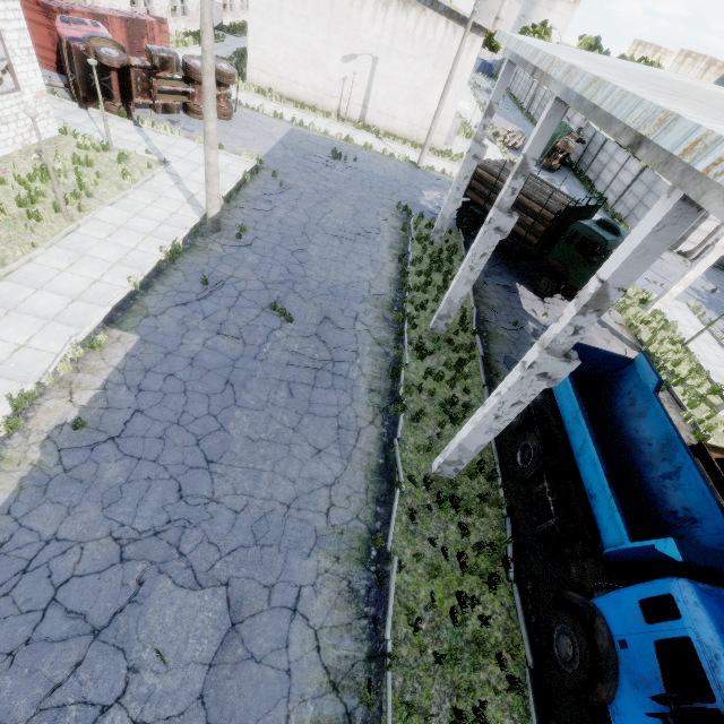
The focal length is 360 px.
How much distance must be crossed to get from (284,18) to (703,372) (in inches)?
1337

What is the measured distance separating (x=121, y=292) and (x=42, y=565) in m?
7.47

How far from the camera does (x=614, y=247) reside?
15492mm

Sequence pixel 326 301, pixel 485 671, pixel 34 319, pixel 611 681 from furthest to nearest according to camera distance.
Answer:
pixel 326 301 → pixel 34 319 → pixel 485 671 → pixel 611 681

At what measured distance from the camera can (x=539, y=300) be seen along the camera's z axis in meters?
17.8

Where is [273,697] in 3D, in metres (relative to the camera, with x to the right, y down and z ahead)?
(-1.50, 5.66, 6.11)

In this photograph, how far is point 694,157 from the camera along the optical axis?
3543 mm

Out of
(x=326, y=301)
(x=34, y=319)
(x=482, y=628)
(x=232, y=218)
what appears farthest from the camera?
(x=232, y=218)

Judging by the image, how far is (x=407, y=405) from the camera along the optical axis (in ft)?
36.6

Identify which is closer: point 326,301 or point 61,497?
point 61,497

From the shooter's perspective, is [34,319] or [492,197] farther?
[492,197]

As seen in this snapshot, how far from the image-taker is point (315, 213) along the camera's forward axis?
17781 mm

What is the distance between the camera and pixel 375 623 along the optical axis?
23.1ft

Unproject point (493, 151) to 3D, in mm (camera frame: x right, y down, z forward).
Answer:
(13083, -20945, 35938)

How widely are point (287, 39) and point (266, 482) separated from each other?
3210 cm

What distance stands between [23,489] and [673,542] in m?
11.7

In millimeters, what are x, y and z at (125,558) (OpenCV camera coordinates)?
(-4473, 3704, 6832)

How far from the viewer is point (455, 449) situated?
8.80m

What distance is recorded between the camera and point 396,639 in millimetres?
7094

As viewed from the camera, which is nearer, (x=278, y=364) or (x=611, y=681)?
(x=611, y=681)

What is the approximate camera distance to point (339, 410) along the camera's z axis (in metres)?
10.4

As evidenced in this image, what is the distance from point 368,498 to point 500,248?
50.2 ft

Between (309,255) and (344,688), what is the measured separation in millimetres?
13666
